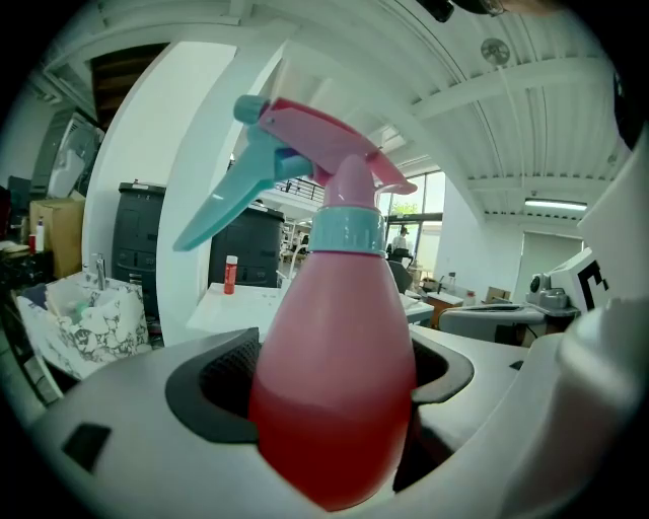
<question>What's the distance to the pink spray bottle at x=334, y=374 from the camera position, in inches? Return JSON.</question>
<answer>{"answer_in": 2.0}</answer>
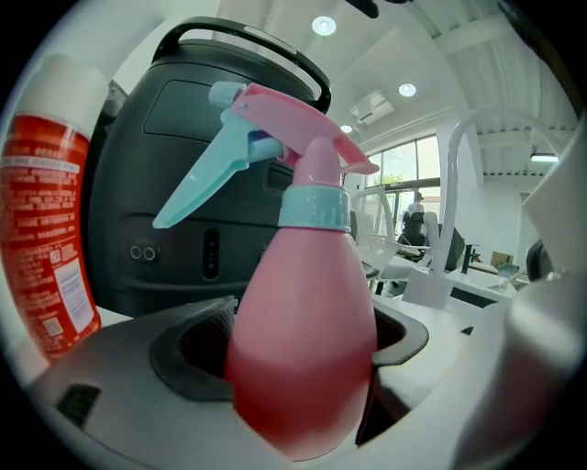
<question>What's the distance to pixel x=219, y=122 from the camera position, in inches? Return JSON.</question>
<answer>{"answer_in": 7.4}</answer>
